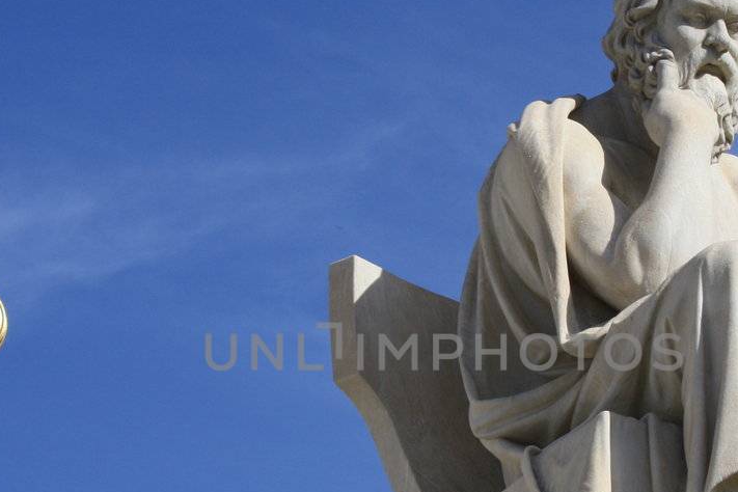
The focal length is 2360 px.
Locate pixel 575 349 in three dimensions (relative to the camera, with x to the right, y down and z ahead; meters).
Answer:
(0.58, 0.29, 6.57)

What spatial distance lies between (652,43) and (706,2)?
0.21 metres

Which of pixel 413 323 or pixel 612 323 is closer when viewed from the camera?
pixel 612 323

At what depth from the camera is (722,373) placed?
19.8 ft

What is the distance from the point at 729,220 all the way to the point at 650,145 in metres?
0.42

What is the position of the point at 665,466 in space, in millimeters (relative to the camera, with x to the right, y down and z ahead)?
(780, 579, 6167)

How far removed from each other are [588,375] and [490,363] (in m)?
0.65

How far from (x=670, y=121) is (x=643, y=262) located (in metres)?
0.57

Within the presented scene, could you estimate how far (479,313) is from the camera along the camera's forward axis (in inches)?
282

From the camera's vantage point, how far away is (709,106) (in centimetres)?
713

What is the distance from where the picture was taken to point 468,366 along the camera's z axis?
7126mm

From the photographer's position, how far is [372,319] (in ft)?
24.8

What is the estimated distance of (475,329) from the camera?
23.5 ft

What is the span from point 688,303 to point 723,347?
7.3 inches

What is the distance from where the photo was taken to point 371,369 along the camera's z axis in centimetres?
751

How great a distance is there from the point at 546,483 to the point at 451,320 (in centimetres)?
127

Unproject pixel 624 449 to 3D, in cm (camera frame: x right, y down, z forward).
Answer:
(68, 54, 622)

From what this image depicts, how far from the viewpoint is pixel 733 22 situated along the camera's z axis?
287 inches

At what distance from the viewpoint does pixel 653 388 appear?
6356mm
